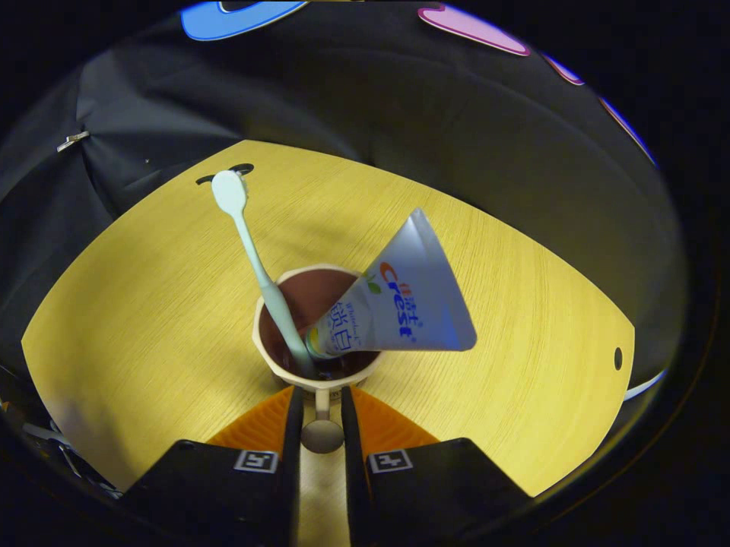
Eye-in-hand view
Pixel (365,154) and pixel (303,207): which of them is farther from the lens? pixel (365,154)
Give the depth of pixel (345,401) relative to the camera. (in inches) 5
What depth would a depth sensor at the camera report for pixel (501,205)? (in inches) 14
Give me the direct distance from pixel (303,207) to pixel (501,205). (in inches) 13
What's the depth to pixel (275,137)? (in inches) 17
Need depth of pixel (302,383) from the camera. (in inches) 5
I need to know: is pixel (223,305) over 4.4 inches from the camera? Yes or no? yes
